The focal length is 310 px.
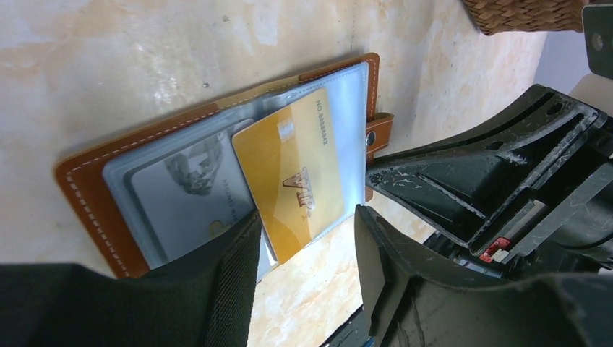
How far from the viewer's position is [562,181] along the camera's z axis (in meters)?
0.173

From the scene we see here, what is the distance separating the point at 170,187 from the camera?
4.52 inches

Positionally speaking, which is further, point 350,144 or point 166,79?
point 350,144

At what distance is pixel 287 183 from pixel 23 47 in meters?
0.104

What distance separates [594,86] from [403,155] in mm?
119

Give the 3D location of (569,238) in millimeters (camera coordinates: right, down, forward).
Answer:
(154, 39, 184)

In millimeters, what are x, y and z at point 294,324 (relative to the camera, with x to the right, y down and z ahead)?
(-12, 109, 223)

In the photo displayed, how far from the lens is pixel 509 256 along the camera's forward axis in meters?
0.185

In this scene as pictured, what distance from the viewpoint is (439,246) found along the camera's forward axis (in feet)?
1.291

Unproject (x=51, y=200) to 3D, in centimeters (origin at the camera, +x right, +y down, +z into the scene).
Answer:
(-8.2, 0.9, 9.7)

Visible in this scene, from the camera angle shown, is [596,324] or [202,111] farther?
[202,111]

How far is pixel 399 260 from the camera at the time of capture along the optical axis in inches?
3.12

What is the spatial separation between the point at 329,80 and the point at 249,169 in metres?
0.057

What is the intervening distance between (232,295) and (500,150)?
160 millimetres

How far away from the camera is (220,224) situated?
13.5 centimetres

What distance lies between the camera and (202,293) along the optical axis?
71 millimetres

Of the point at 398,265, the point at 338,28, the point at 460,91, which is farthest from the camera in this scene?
the point at 460,91

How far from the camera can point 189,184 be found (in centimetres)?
12.0

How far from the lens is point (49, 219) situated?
98 millimetres

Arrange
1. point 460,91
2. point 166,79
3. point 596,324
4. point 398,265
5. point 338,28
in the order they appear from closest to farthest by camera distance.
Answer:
point 596,324 < point 398,265 < point 166,79 < point 338,28 < point 460,91

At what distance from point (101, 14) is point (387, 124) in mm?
155

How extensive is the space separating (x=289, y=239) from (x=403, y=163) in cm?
8.7

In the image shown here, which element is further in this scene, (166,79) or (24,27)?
(166,79)
